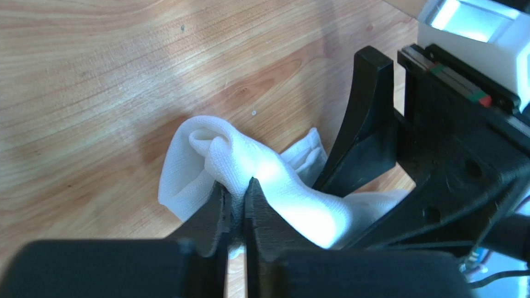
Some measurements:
[INFO] the textured white cloth seen at 212,154 horizontal side vs hand: left
